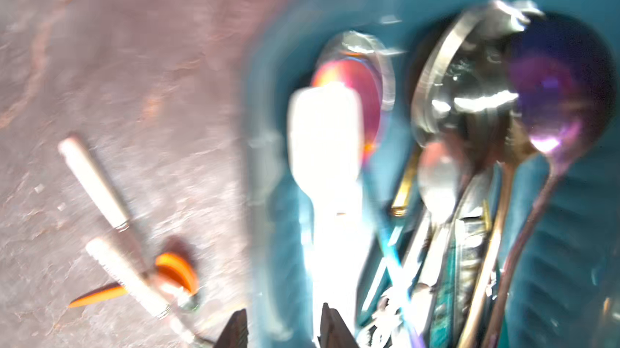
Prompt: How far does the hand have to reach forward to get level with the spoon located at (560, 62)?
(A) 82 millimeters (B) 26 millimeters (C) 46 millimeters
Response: C

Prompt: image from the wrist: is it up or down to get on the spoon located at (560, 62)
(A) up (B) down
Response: A

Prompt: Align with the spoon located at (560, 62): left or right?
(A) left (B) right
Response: B

